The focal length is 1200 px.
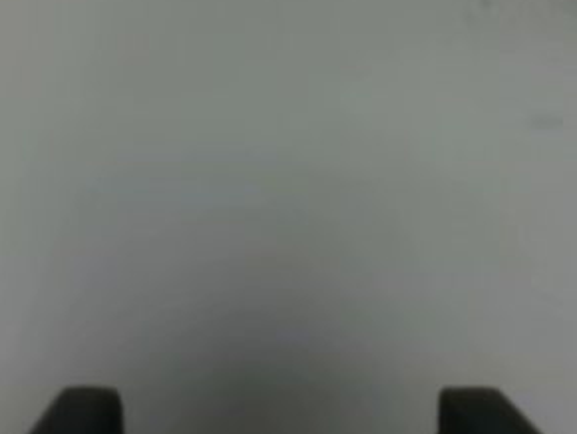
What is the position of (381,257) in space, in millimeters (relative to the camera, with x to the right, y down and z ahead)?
(29, 13, 385)

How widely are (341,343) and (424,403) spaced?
30 millimetres

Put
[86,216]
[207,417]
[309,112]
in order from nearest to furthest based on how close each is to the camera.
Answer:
[207,417] → [86,216] → [309,112]

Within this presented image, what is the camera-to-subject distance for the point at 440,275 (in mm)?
384

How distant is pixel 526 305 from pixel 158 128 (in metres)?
0.132

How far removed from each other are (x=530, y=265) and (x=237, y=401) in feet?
0.339

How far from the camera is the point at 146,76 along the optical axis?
0.408m

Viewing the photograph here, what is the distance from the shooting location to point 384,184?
1.303 ft

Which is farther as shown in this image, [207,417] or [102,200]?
[102,200]

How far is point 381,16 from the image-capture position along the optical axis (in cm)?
42.8

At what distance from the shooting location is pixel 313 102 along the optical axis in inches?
16.12

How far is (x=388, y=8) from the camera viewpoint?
1.412 feet

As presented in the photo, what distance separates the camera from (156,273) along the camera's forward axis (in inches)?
14.80

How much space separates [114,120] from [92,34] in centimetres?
3.6

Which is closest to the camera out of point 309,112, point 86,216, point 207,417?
point 207,417

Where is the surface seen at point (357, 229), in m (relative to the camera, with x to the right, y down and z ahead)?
(0.022, 0.004, 0.389)

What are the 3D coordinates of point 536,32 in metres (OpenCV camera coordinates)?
(0.088, -0.066, 0.430)

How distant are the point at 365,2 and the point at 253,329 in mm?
132

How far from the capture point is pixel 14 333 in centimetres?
36.3

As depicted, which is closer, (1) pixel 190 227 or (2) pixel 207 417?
(2) pixel 207 417

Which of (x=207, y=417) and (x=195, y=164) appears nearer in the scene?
(x=207, y=417)

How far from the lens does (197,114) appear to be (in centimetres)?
40.3

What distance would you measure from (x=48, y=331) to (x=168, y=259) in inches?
1.68
